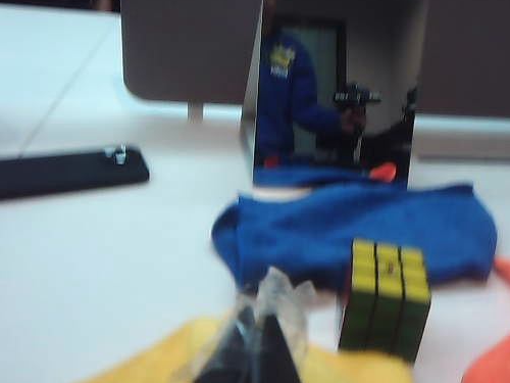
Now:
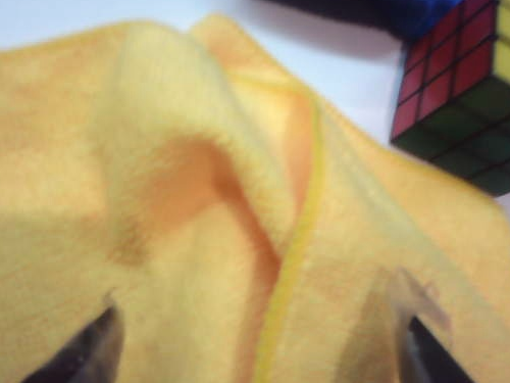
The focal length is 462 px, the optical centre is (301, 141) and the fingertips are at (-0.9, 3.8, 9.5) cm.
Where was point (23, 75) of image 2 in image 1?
[152, 359]
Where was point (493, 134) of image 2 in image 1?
[376, 320]
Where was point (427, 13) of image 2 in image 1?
[338, 272]
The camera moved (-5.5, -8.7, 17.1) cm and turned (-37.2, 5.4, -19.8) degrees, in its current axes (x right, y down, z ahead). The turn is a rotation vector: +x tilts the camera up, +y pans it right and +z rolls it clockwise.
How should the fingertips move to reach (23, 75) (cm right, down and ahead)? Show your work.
Same point in image 1: (152, 359)
Lens distortion: small
Corrected for the turn = (152, 359) rotated by (37.2, -5.4, 19.8) degrees = (97, -20)
Parallax in y = -20 - 75 = -95 px
Pixels from centre = -20 - 141 = -161 px
Depth = (focal length * move down - pixels from centre * move ahead) / parallax = (462 * (-8.7) - (-161) * 17.1) / (-95) = (-4019.4 - (-2753.1)) / (-95) = -1266.3 / (-95) = 13.3 cm
Right of the camera = (x - centre x) * depth / focal length = (23 - 301) * 13.3 / 462 = -8.0 cm
Down from the camera = (y - centre y) * depth / focal length = (75 - 141) * 13.3 / 462 = -1.9 cm
Offset = (right, down, depth) - fingertips = (-8.0, -1.9, 13.3) - (-0.9, 3.8, 9.5) = (-7.1, -5.7, 3.8) cm
Between the fingers? no
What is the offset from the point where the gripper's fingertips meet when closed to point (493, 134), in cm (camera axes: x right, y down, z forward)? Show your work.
Same point in image 1: (376, 320)
Lens distortion: small
Corrected for the turn = (376, 320) rotated by (37.2, -5.4, 19.8) degrees = (319, 21)
Parallax in x = 319 - 493 = -174 px
Pixels from centre = 319 - 301 = 18 px
Depth = (focal length * move right - pixels from centre * move ahead) / parallax = (462 * (-5.5) - 18 * 17.1) / (-174) = (-2541 - 307.8) / (-174) = -2848.8 / (-174) = 16.4 cm
Right of the camera = (x - centre x) * depth / focal length = (493 - 301) * 16.4 / 462 = 6.8 cm
Down from the camera = (y - centre y) * depth / focal length = (134 - 141) * 16.4 / 462 = -0.2 cm
Offset = (right, down, depth) - fingertips = (6.8, -0.2, 16.4) - (-0.9, 3.8, 9.5) = (7.7, -4.0, 6.9) cm
Between the fingers? no
